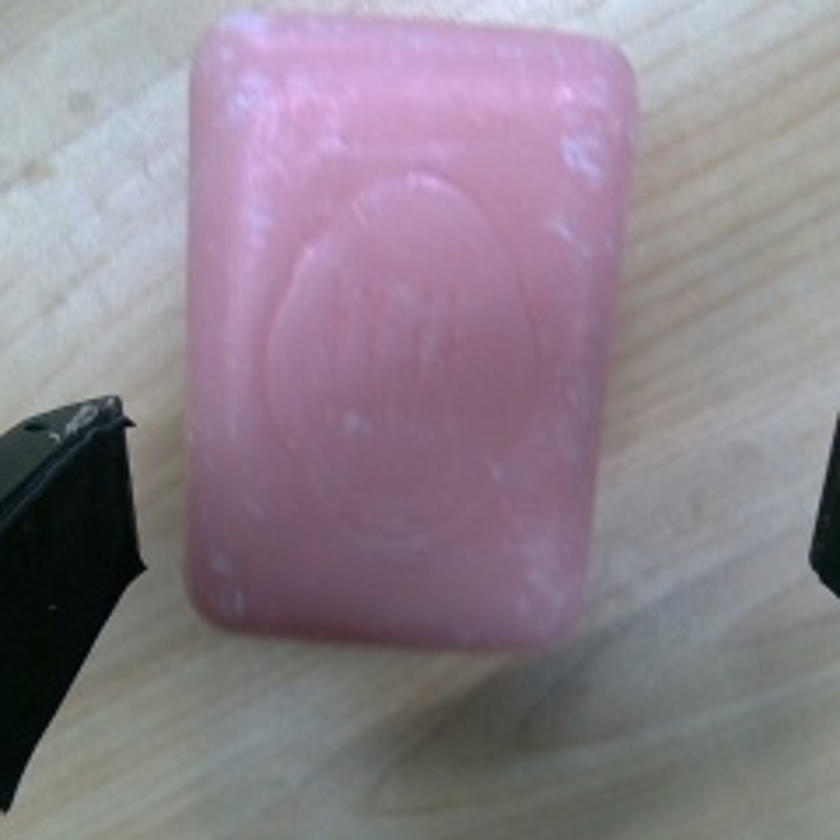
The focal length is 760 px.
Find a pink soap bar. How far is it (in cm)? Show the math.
Location: (414, 148)
Edge pixels: (190, 317), (605, 347)
Size in the image = sqrt((605 - 190)^2 + (347 - 317)^2) = 416 px
True size ≈ 4.9 cm
Depth = focal length * true size / size in the image = 760 * 4.9 / 416 = 9.0 cm
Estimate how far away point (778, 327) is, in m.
0.12
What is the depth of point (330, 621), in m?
0.10
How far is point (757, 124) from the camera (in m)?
0.11
